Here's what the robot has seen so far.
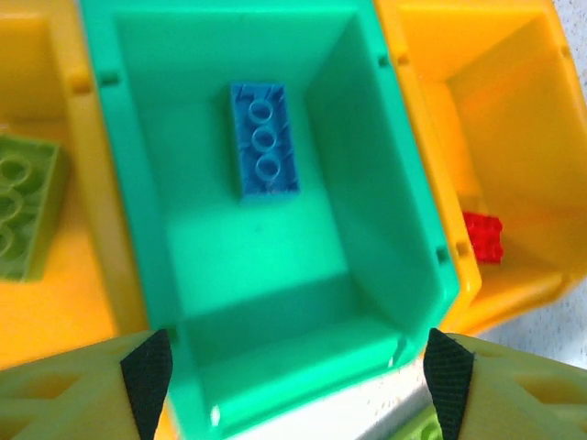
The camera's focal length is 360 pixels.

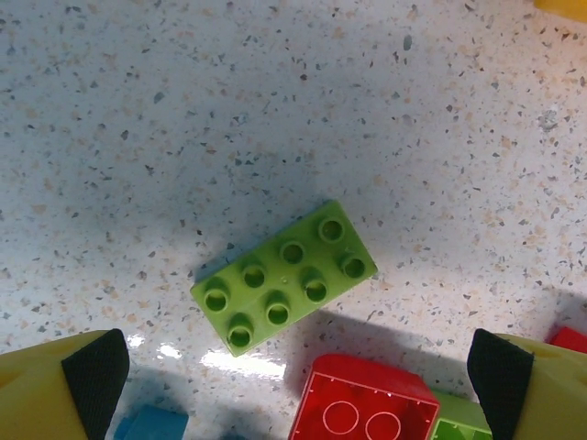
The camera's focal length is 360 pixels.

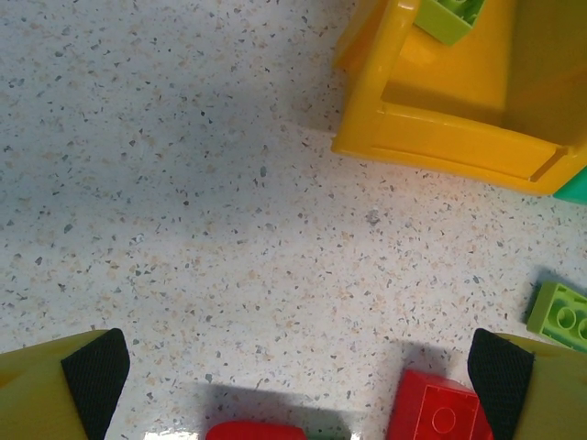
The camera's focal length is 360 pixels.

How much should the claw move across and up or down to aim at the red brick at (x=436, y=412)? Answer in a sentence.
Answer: That's 68 mm right and 91 mm down.
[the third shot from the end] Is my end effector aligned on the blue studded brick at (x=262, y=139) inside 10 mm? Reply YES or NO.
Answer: NO
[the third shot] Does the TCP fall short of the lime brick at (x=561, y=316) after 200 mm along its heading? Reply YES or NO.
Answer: NO
